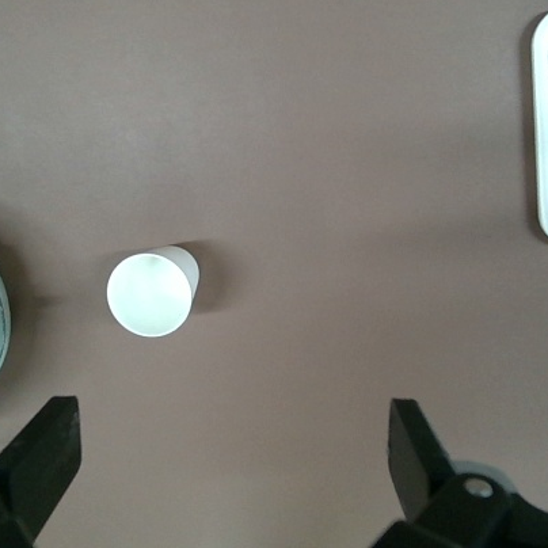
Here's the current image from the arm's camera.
For the cup seen at [152, 284], the width is 79 millimetres.
The cup seen at [152, 284] is at a depth of 462 millimetres.
